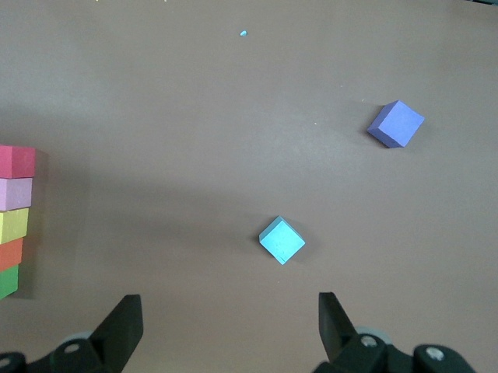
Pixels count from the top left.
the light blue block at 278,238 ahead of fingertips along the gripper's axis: 38.3 cm
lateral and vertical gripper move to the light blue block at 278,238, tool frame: right: 6.6 cm and down: 7.9 cm
